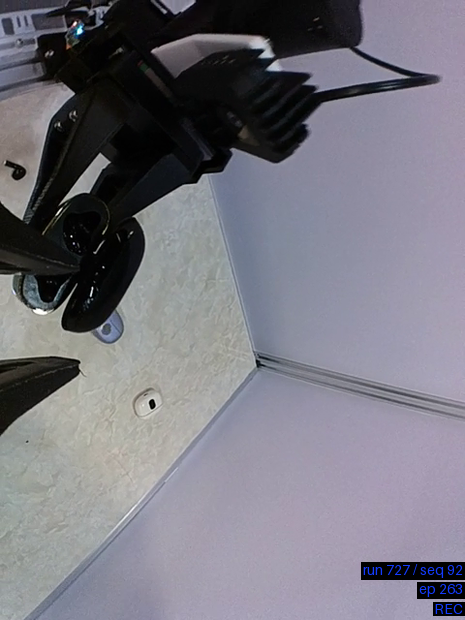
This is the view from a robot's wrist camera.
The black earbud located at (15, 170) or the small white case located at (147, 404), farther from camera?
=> The small white case
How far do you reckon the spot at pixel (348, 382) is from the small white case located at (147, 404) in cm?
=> About 47.2 centimeters
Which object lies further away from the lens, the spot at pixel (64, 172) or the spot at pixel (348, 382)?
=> The spot at pixel (348, 382)
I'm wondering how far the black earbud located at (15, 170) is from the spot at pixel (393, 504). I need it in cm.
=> About 78.9 centimeters
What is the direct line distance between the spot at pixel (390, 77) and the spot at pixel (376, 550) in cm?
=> About 75.7 centimeters
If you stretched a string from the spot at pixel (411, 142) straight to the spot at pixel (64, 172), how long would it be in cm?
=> About 48.3 centimeters
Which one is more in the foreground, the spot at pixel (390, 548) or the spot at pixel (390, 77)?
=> The spot at pixel (390, 77)
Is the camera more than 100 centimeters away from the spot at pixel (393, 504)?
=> No
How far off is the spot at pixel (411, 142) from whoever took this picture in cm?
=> About 40.3 centimeters
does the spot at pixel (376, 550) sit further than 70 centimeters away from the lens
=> No
